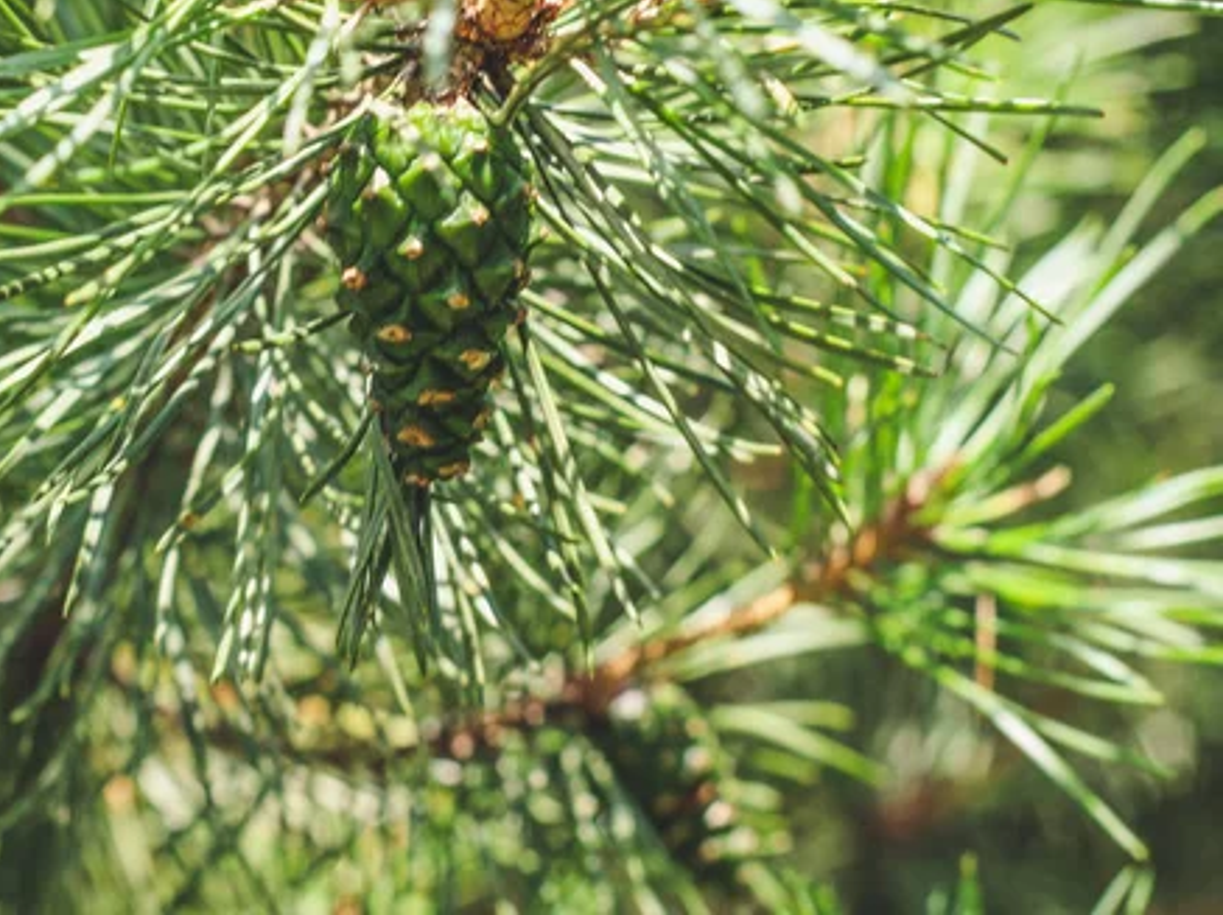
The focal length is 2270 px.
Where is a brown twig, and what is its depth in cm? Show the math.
Position in the image: (650, 653)
Edges: (298, 759), (924, 530)
Size in pixels = sqrt((924 - 298)**2 + (759 - 530)**2) = 667 px
Actual size ~ 10.5 cm
Distance = focal length * actual size / size in pixels = 2270 * 10.5 / 667 = 35.7 cm
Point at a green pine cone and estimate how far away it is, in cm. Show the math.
Position in the image: (432, 272)
Edges: (429, 102), (432, 482)
Size in pixels = sqrt((432 - 429)**2 + (482 - 102)**2) = 380 px
Actual size ~ 4.2 cm
Distance = focal length * actual size / size in pixels = 2270 * 4.2 / 380 = 25.1 cm
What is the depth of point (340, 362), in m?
0.305
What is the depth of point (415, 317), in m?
0.250
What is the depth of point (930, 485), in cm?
34.5
